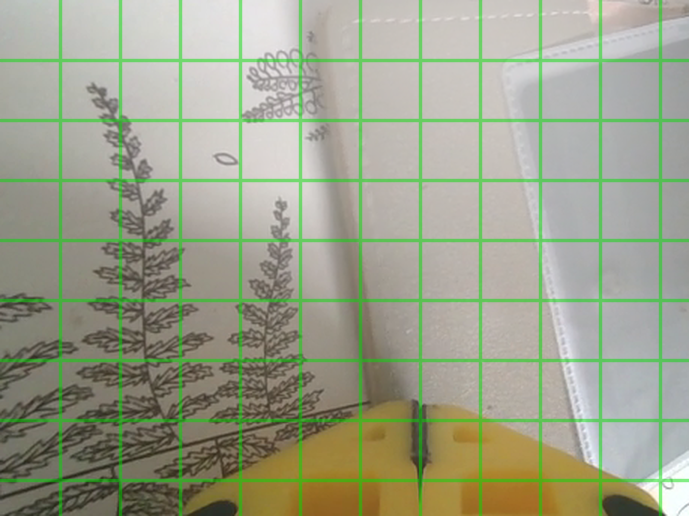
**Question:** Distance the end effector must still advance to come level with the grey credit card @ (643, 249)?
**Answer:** 38 millimetres

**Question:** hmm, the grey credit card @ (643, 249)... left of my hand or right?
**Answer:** right

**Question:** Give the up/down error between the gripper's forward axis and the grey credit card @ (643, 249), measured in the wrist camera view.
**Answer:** up by 13 millimetres

